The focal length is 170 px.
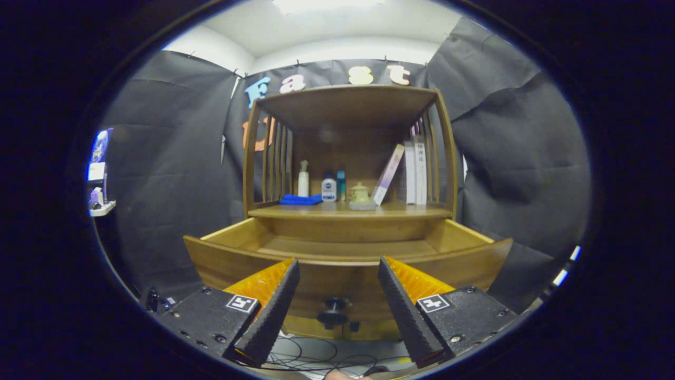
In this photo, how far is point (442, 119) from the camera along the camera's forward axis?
13.26 inches

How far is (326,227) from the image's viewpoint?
0.468 m

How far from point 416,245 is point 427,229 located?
6.2cm

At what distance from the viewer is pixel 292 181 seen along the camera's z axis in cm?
72.4

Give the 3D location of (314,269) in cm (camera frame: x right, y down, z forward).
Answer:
(-3.0, 9.5, 16.5)

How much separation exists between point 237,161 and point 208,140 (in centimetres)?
32.0

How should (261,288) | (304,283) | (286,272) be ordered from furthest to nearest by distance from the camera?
(304,283) > (286,272) > (261,288)

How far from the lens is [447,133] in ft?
1.067

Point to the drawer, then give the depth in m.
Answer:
(348, 264), 0.162 m

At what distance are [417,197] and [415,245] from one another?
0.186 meters

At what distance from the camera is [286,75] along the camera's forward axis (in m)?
1.034

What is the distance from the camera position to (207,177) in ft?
2.951

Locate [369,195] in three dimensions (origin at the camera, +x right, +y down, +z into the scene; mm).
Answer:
(115, 11, 705)

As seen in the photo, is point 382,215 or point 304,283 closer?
point 304,283

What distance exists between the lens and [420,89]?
1.102 feet

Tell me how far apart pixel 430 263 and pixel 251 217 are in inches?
16.75

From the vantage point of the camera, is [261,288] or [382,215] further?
[382,215]

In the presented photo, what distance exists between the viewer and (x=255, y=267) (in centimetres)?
17.5
